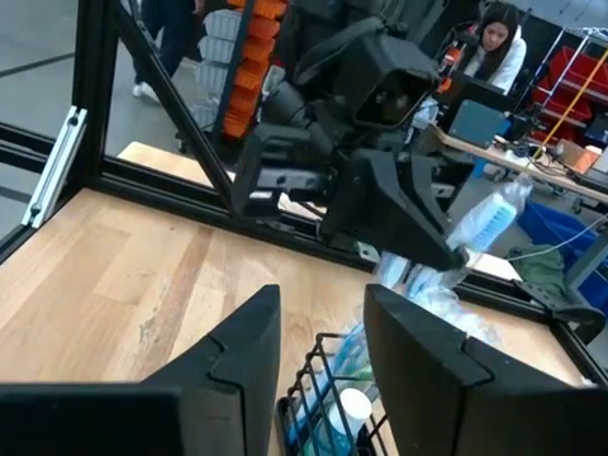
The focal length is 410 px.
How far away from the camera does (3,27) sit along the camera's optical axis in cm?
322.1

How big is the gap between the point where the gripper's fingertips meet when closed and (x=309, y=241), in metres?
0.476

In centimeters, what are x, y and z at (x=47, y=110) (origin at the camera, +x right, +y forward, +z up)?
(-153.0, 233.0, 69.9)

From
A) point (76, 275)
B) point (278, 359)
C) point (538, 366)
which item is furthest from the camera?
point (538, 366)

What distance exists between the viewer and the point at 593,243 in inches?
104.30

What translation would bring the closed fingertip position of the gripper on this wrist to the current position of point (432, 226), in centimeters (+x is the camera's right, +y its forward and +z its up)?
(7.0, 13.2, 2.0)

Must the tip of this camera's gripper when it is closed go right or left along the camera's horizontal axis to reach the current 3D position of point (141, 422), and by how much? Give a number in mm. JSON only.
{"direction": "left", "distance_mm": 18}

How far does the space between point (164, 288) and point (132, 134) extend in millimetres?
2364

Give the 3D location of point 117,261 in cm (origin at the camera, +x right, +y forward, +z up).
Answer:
(-20.8, 44.0, -3.7)

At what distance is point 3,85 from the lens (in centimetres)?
240.7

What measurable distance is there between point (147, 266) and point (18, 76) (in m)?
2.943

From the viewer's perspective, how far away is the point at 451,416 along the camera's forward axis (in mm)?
63

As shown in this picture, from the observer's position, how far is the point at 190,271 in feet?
1.543

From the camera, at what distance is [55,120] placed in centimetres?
226.0

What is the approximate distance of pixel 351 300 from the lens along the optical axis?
534 millimetres

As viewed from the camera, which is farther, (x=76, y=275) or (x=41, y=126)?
(x=41, y=126)

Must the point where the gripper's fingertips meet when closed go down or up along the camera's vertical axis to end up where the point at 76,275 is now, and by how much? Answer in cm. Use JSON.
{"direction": "down", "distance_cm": 3.0}

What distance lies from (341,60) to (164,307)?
0.291 m

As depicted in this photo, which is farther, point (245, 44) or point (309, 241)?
point (245, 44)

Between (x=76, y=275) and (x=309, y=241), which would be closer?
(x=76, y=275)

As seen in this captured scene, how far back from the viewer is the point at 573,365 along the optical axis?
0.589 m

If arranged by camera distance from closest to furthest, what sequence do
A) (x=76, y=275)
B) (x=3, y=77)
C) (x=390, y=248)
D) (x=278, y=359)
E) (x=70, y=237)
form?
(x=278, y=359), (x=390, y=248), (x=76, y=275), (x=70, y=237), (x=3, y=77)

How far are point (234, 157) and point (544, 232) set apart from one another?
95.77 inches

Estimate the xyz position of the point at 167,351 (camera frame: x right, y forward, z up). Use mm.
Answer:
(-126, 369, -114)

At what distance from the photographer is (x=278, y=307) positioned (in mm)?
90

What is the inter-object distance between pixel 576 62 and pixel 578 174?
2.169 metres
